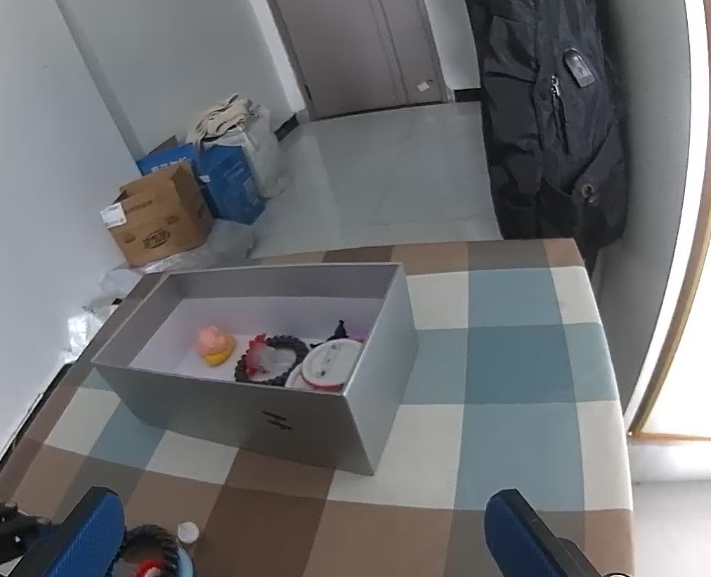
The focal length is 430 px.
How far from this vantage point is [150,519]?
205 mm

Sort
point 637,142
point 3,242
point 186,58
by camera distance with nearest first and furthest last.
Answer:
point 637,142 < point 3,242 < point 186,58

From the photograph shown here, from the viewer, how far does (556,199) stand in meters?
0.43

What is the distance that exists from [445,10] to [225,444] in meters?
2.48

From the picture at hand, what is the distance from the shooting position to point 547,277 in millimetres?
297

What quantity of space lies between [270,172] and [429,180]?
0.61 m

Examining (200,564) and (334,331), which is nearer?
(200,564)

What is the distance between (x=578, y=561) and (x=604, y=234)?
0.50 metres

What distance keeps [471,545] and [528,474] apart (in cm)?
4.5

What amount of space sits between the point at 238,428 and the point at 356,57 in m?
2.54

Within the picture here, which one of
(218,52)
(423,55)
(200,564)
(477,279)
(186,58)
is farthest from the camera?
(423,55)

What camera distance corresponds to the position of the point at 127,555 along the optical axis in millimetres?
175

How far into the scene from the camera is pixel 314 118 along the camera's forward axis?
102.84 inches

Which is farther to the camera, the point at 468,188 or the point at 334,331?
the point at 468,188

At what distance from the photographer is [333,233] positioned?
4.391 feet

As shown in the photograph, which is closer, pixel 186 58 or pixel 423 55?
pixel 186 58

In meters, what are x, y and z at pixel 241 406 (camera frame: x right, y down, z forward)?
(-0.056, 0.058, 0.202)

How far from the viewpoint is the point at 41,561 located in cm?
5.5

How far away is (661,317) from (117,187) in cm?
143.4

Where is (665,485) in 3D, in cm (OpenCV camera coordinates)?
(50.8, 27.7, 50.6)

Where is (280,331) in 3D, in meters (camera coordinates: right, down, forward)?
(-0.054, 0.031, 0.308)

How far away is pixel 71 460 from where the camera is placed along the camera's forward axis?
0.835 feet

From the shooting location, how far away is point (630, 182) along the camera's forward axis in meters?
0.42
